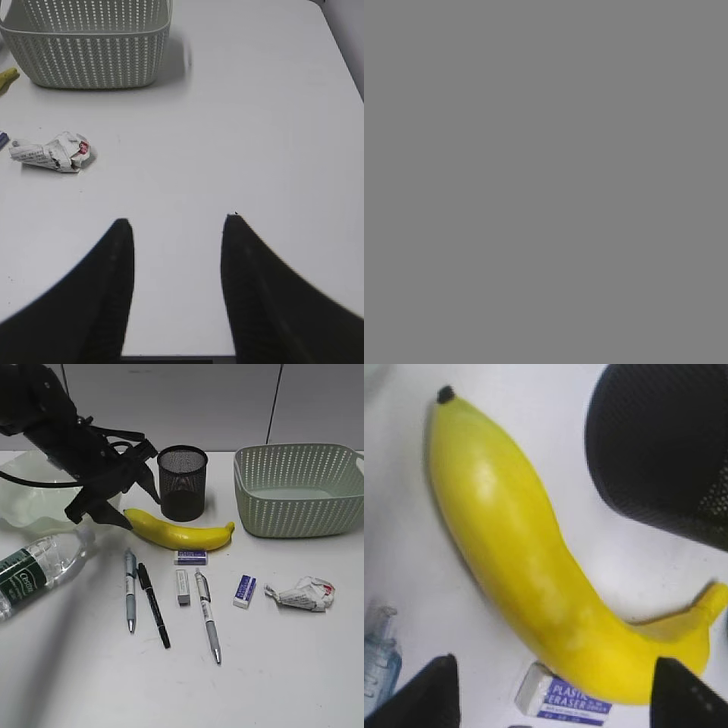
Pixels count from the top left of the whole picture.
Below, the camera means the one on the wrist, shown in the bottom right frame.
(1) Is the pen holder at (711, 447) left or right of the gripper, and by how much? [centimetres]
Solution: 4.3 cm to the right
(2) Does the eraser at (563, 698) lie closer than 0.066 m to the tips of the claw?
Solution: no
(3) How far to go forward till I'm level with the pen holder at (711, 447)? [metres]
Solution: 0.029 m
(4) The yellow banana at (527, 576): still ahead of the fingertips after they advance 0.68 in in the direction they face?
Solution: yes
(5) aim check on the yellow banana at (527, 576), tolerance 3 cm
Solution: yes
